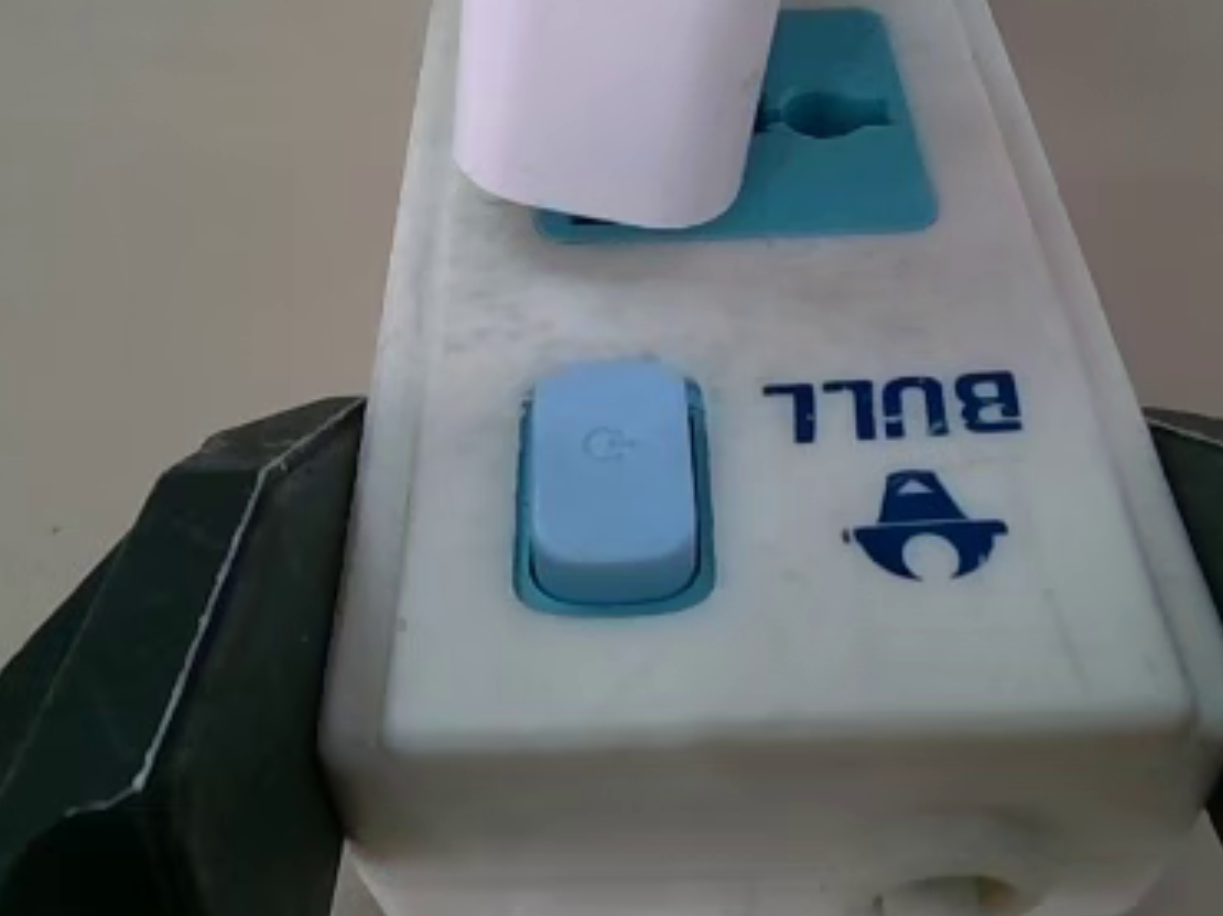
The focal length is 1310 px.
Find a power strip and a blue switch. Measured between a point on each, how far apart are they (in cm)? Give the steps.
Power strip: at (943, 663), depth ≈ 7.6 cm
Blue switch: at (613, 530), depth ≈ 8.0 cm
Difference across the image ≈ 2.1 cm
Depth difference = 8.0 − 7.6 = 0.4 cm
Distance = √(difference across the image² + depth difference²) = √(2.1² + 0.4²) = 2.1 cm
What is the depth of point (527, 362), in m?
0.09
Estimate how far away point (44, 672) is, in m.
0.06
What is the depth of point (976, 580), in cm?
7.9
